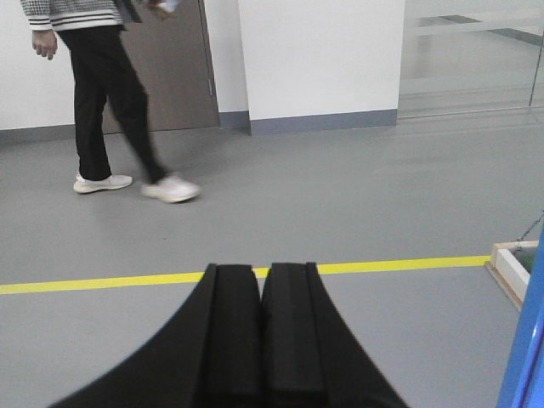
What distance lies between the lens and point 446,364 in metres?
1.073

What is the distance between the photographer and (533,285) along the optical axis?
1.755ft

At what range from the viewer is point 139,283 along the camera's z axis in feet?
4.792

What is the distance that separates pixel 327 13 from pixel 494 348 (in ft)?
6.326

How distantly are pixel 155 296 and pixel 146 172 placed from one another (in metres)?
0.722

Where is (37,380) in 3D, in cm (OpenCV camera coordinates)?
(-59.7, 52.3, 113.1)

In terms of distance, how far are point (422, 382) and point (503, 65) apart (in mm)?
2280

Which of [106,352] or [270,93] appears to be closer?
[106,352]

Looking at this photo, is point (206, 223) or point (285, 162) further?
point (285, 162)

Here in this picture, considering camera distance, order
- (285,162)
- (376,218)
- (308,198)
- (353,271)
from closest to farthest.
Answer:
(353,271)
(376,218)
(308,198)
(285,162)

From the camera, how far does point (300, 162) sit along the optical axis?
2.262m

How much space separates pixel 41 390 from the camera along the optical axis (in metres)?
1.102

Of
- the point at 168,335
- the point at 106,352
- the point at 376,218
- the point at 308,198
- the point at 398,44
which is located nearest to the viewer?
the point at 168,335

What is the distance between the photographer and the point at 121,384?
0.244 feet

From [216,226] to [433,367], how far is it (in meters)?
0.972

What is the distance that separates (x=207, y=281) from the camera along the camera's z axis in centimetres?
11.0

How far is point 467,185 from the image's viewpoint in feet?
6.206

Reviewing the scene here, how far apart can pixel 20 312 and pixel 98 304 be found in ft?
0.826

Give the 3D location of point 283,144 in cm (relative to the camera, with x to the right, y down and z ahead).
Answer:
(13.6, -25.0, 252.7)

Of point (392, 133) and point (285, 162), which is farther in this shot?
point (392, 133)

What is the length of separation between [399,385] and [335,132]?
71.05 inches

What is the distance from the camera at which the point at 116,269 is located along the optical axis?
5.066 feet

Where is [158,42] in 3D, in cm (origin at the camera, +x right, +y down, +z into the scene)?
(-65.2, -91.3, 268.4)
